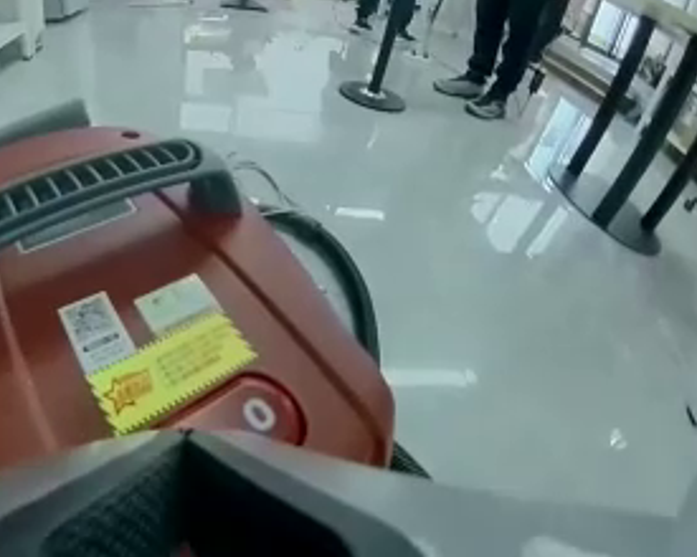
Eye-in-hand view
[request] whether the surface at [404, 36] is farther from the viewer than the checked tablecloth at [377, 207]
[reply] Not in view
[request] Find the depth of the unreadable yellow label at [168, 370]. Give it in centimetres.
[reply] About 11.6 centimeters
